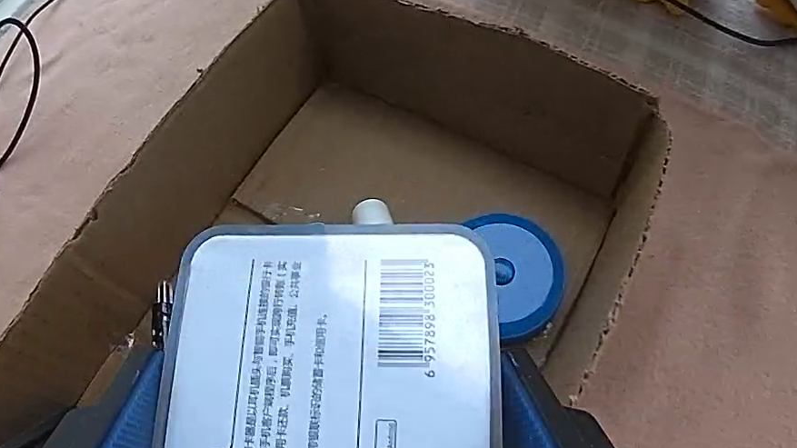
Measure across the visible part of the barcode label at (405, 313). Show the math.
True span: about 2.0 cm
Opposite edges: (405, 260), (405, 366)
Apparent span = 366 - 260 = 106 px
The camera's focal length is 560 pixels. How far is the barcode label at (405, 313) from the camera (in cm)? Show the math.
Distance from the camera = focal length * true span / apparent span = 560 * 2.0 / 106 = 10.6 cm
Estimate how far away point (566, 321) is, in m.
0.195
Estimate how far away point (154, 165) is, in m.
0.215
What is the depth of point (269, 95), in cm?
25.3
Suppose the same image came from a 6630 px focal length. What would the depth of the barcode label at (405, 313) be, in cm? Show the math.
Distance from the camera = focal length * true span / apparent span = 6630 * 2.0 / 106 = 125.1 cm
